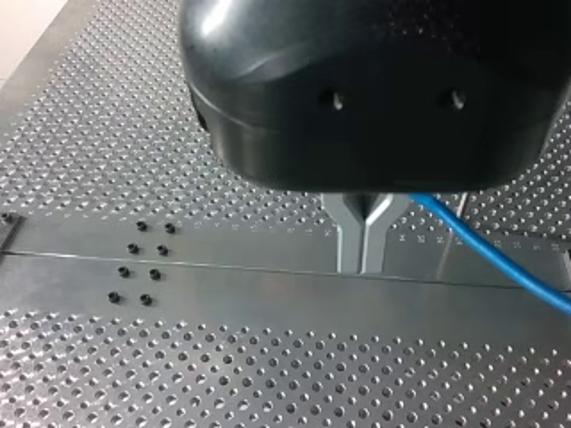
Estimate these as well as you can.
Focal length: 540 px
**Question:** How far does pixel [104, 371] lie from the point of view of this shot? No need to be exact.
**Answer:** Maybe 0.48 metres.

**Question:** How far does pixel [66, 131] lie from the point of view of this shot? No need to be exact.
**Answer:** Maybe 0.70 metres.

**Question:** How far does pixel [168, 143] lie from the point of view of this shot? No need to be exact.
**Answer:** Maybe 0.68 metres.

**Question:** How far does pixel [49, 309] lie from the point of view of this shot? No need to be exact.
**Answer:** Maybe 0.52 metres.

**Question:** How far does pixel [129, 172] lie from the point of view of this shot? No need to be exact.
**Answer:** Maybe 0.65 metres.

